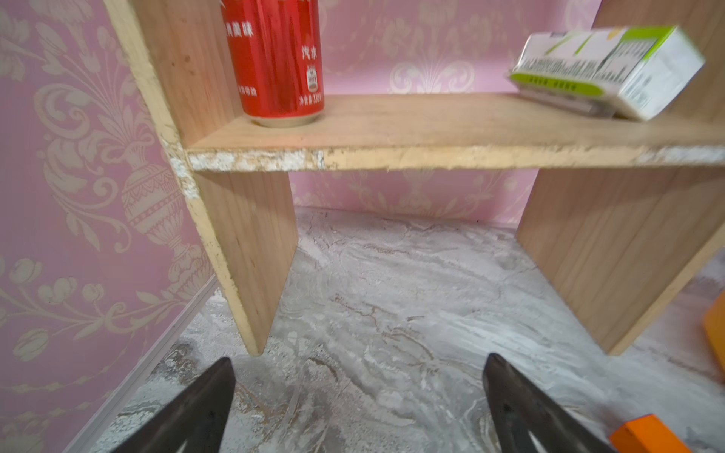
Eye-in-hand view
Tell me if the orange block at x=643, y=435 is further right than the fingers. Yes or no?
yes
if the hand moves 7.6 cm straight ahead, does it still fall short of the orange block at x=643, y=435
Yes or no?
no
How far do you have to raise or lower the gripper, in its own frame, to point straight at the orange block at x=643, y=435? [centimetres] Leave out the unit. Use signs: + is down.
13.4
